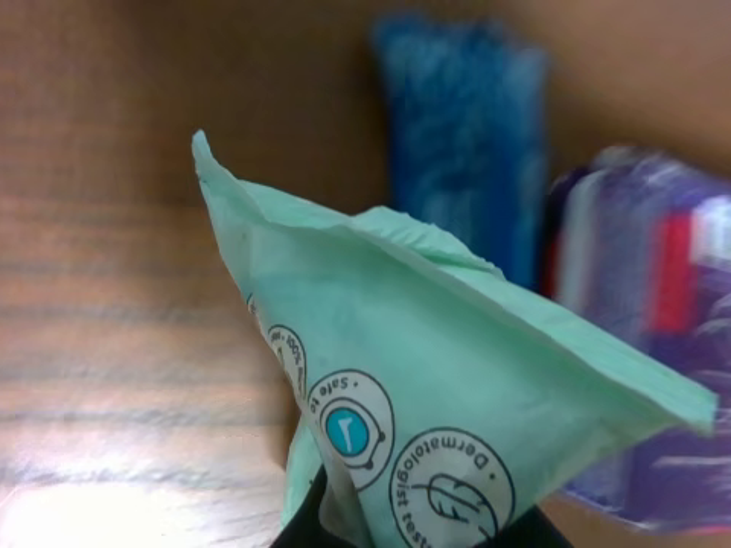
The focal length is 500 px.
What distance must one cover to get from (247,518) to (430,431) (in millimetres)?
127

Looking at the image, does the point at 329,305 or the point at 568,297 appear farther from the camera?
the point at 568,297

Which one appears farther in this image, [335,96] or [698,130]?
[698,130]

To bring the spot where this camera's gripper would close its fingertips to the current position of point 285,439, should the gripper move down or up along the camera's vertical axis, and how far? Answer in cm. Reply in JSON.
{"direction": "down", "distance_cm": 2.1}

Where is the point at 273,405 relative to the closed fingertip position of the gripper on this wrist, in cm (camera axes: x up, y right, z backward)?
(-0.9, -3.7, -7.2)

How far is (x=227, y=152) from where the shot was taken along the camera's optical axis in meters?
0.157

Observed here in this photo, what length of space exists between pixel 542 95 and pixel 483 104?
0.183ft

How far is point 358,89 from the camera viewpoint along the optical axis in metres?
0.171

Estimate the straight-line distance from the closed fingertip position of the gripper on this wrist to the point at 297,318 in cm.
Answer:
3.7

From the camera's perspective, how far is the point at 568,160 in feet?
0.666

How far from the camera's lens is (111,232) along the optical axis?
148 millimetres

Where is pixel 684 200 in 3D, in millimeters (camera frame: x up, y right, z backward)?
(24, 105, -154)

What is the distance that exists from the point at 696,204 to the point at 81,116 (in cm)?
19.0

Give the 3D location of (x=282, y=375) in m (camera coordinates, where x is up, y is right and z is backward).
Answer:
(-0.034, -0.027, -0.168)

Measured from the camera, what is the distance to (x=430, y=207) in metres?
0.165

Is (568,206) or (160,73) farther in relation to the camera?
(568,206)

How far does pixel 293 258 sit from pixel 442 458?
0.128 ft

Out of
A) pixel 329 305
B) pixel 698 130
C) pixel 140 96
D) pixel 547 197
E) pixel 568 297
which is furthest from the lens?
pixel 698 130

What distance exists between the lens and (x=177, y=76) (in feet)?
0.495

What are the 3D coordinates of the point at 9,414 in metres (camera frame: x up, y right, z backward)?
(-0.039, -0.098, -0.143)

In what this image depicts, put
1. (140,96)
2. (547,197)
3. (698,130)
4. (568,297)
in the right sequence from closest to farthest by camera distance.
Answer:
1. (140,96)
2. (568,297)
3. (547,197)
4. (698,130)

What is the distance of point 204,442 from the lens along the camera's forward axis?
16.0cm

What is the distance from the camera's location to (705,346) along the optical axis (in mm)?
155

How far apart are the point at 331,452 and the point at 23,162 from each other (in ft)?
0.412

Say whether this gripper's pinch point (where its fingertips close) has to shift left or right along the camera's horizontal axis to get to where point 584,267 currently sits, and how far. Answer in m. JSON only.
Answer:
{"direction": "right", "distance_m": 0.072}

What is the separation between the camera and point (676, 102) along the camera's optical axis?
22.3 cm

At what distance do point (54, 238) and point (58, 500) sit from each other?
0.075 m
